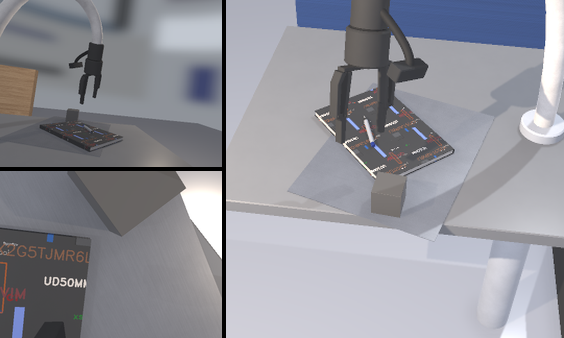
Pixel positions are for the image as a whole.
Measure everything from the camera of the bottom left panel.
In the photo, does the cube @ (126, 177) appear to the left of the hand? Yes
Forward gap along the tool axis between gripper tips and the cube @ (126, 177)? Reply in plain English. To be level with the cube @ (126, 177), the gripper must still advance 6.7 cm.
